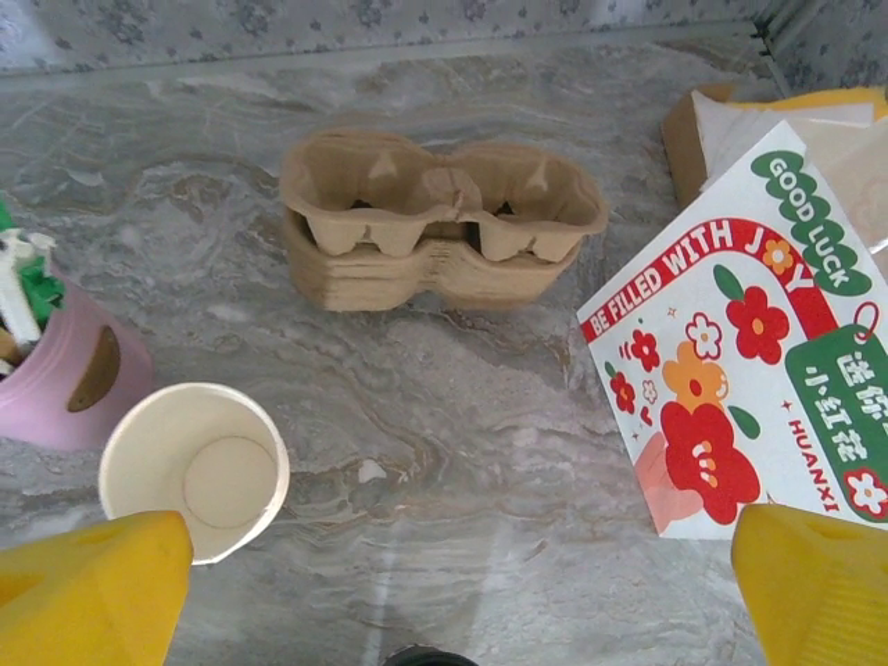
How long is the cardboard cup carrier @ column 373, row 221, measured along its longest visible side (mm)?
211 millimeters

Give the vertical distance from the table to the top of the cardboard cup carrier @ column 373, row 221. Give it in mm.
178 millimeters

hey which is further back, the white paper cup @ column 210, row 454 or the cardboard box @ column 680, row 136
the cardboard box

